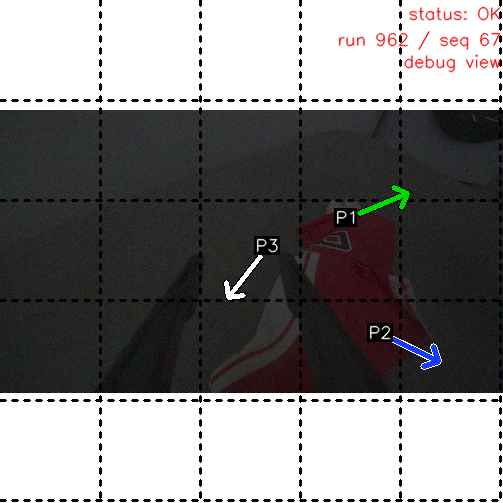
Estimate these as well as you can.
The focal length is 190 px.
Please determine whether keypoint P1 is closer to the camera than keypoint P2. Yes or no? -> no
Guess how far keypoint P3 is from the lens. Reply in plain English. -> 22.1 cm, roughly.
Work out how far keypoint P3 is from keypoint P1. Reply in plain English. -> Straight line: 37.4 cm.
